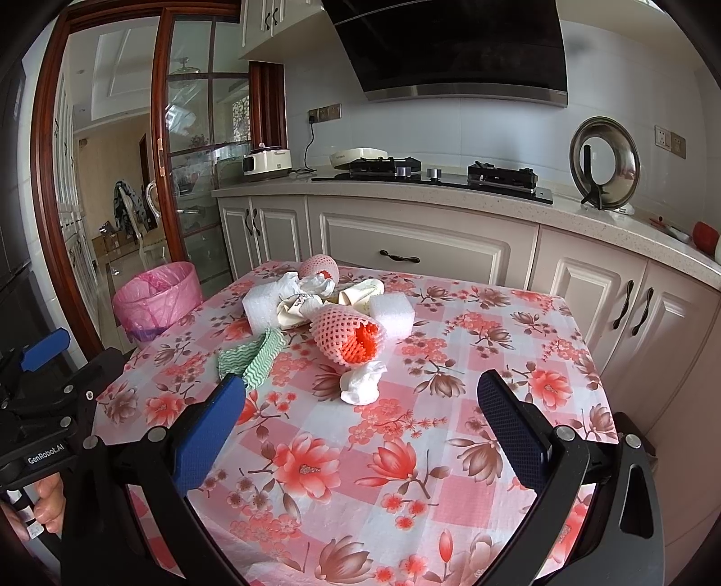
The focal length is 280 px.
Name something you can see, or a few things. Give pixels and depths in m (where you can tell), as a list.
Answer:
- bin (157, 297): 0.463 m
- green cloth (253, 355)
- white tissue wad (362, 383): 0.313 m
- crumpled paper (321, 285): 0.497 m
- white foam block (261, 309): 0.442 m

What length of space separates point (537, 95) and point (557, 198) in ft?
1.501

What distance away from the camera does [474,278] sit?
2.225ft

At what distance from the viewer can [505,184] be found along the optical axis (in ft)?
2.274

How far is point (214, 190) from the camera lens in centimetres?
128.6

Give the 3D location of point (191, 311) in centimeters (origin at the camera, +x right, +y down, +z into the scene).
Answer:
(-39.1, 3.1, 54.8)

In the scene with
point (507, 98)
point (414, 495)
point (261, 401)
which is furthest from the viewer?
point (507, 98)

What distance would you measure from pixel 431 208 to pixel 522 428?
66.3 centimetres

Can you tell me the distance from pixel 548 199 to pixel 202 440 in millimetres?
728

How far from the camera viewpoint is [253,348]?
0.408 metres

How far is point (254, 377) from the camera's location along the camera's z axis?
1.087 ft

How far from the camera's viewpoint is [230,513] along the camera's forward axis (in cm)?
19.3

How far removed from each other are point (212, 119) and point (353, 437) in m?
1.818

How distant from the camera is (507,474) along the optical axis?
22.1 centimetres

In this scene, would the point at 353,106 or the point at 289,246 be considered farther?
the point at 353,106

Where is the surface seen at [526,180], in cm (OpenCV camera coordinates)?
(47.1, -33.6, 65.1)

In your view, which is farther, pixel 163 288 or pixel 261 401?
pixel 163 288

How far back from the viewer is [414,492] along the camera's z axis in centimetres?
22.1
